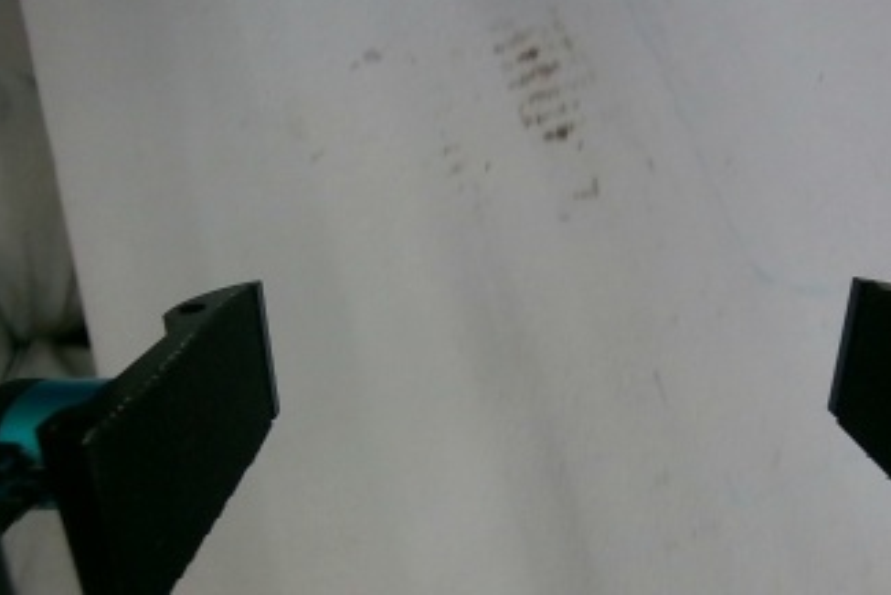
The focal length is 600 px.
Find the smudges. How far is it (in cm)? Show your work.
Position in the image: (544, 94)
Opposite edges: (512, 91), (586, 63)
Apparent size = √((586 - 512)² + (91 - 63)²) = 79 px
Real size ≈ 4.1 cm
Depth = focal length · real size / apparent size = 600 · 4.1 / 79 = 31.1 cm
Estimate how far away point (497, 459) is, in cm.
26.2
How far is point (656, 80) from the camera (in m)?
0.30
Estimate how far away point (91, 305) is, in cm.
27.3
